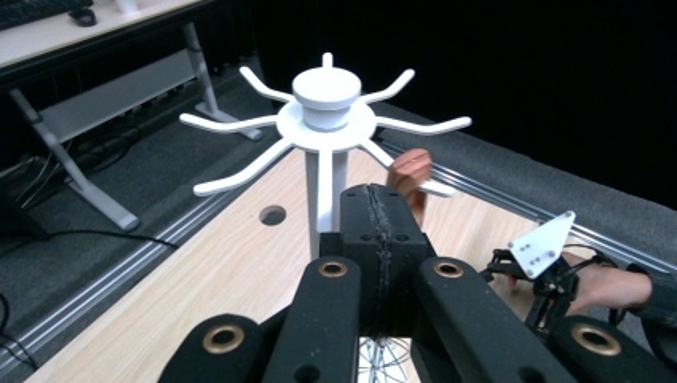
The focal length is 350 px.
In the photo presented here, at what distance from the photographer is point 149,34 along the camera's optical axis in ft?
3.52

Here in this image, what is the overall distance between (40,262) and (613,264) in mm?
1787

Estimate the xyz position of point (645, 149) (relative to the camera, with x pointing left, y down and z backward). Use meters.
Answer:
(-1.091, -0.152, -1.221)

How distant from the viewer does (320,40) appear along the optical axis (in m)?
1.66

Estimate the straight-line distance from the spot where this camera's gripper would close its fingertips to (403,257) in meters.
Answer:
0.04

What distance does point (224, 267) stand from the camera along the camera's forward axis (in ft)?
1.85

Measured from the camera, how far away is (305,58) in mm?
1698

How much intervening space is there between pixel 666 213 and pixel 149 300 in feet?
6.43

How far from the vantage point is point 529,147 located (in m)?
1.48

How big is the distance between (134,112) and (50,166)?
0.55 meters

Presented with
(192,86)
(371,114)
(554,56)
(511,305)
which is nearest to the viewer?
(371,114)

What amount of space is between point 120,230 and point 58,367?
1.14 meters

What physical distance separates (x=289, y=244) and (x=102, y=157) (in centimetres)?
162.7

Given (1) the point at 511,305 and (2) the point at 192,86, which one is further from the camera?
(2) the point at 192,86

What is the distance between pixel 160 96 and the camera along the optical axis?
214.7 centimetres

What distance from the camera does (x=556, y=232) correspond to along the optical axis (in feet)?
1.33

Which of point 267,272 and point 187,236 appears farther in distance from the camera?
point 187,236

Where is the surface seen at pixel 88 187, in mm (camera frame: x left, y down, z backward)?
(1115, -20, -1532)

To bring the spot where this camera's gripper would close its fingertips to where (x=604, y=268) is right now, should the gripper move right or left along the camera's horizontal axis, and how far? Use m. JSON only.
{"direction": "right", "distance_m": 0.316}

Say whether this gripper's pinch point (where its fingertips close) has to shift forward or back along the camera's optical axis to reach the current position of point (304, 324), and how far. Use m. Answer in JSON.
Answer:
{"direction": "back", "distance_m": 0.057}

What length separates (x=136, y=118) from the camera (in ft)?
6.54

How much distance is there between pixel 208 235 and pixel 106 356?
0.22 m

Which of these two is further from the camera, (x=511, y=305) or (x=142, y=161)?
(x=142, y=161)

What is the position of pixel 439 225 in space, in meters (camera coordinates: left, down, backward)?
(-0.182, 0.061, -0.626)

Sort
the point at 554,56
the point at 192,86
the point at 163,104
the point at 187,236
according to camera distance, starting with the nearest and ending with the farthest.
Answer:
1. the point at 554,56
2. the point at 187,236
3. the point at 163,104
4. the point at 192,86

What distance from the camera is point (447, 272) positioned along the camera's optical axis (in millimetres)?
74

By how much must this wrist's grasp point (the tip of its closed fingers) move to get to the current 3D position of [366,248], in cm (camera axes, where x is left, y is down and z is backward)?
(0.3, 0.5, 3.4)
